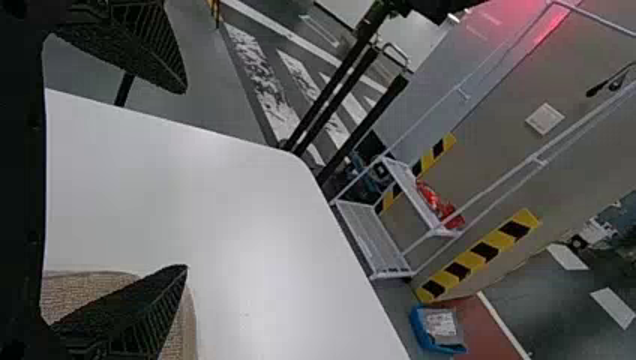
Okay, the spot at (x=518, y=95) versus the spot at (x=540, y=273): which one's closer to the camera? The spot at (x=518, y=95).
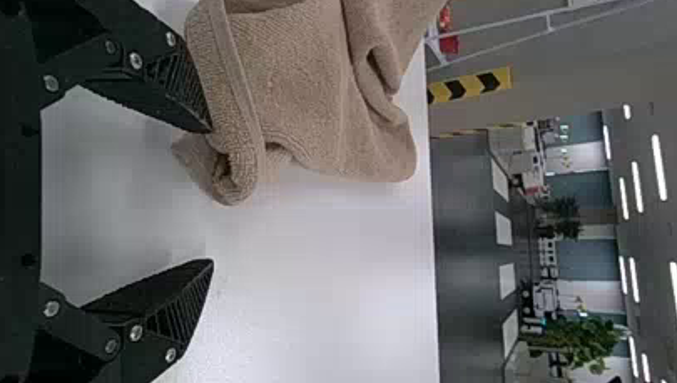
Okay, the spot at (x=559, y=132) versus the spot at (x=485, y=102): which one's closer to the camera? The spot at (x=485, y=102).
